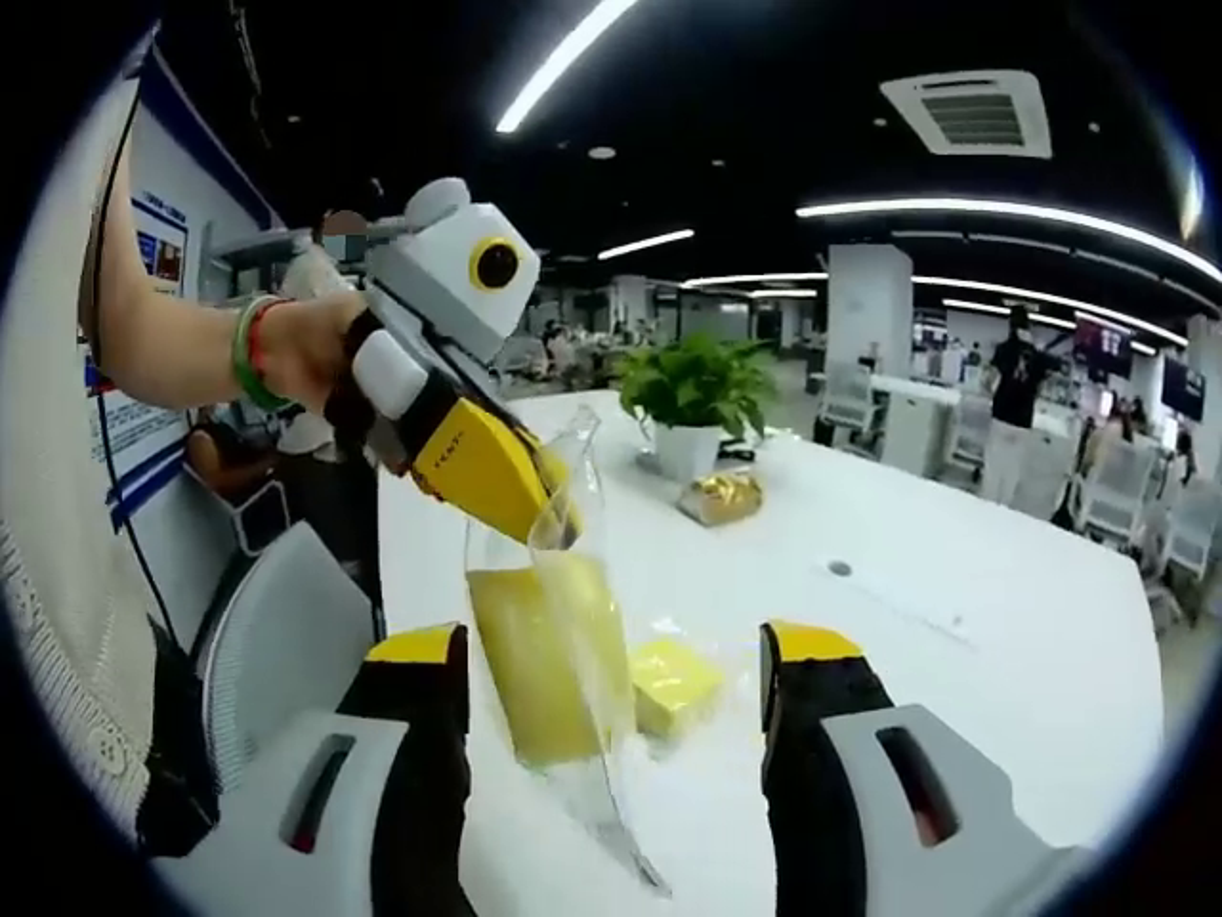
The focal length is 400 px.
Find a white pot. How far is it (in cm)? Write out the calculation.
Position in the image: (684, 449)
Endpoints: (657, 453), (714, 455)
Apparent size = sqrt((714 - 657)**2 + (455 - 453)**2) = 57 px
Real size ~ 12.7 cm
Depth = focal length * real size / apparent size = 400 * 12.7 / 57 = 89.1 cm
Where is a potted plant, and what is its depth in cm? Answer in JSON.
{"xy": [701, 386], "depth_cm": 80.0}
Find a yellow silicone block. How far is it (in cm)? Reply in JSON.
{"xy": [527, 650], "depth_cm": 10.6}
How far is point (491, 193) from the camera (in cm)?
370.9
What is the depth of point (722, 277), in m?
5.20
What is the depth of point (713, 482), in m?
0.70
